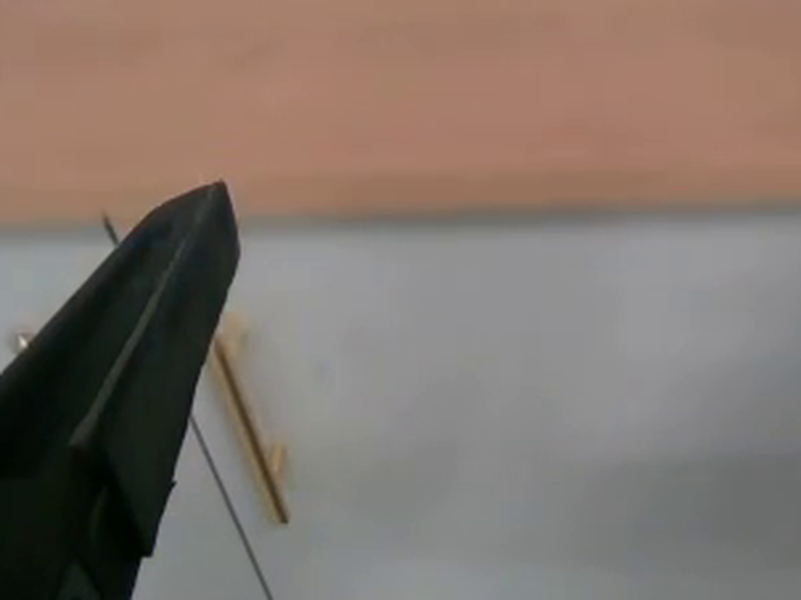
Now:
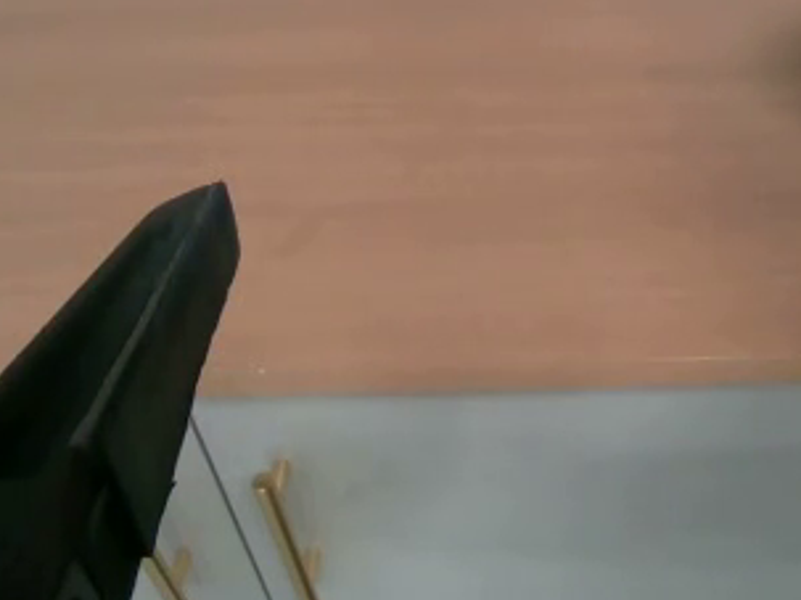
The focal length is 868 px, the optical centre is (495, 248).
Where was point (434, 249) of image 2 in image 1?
[415, 67]
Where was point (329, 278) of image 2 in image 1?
[288, 96]
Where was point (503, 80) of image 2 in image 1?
out of view
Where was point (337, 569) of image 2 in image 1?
[306, 467]
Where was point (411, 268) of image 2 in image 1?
[386, 84]
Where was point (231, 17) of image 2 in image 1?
out of view
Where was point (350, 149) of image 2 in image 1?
out of view
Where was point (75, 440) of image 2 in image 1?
on the gripper
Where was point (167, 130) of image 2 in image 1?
out of view
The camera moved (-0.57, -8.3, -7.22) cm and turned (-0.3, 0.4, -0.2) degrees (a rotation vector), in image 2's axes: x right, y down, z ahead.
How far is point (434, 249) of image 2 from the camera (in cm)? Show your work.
Match in image 1: (415, 67)
Lens distortion: small
With the camera's turn undone = (415, 67) rotated by (0.3, -0.4, 0.2) degrees = (409, 62)
Parallax in y = 62 - 249 = -187 px
Pixels from centre = 62 - 248 = -186 px
Depth = (focal length * move down - pixels from centre * move ahead) / parallax = (868 * (-8.3) - (-186) * (-7.22)) / (-187) = (-7204.4 - 1342.92) / (-187) = -8547.32 / (-187) = 45.7 cm
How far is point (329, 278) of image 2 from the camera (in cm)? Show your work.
Match in image 1: (288, 96)
Lens distortion: small
With the camera's turn undone = (288, 96) rotated by (0.3, -0.4, 0.2) degrees = (282, 90)
Parallax in y = 90 - 278 = -188 px
Pixels from centre = 90 - 248 = -158 px
Depth = (focal length * move down - pixels from centre * move ahead) / parallax = (868 * (-8.3) - (-158) * (-7.22)) / (-188) = (-7204.4 - 1140.76) / (-188) = -8345.16 / (-188) = 44.4 cm
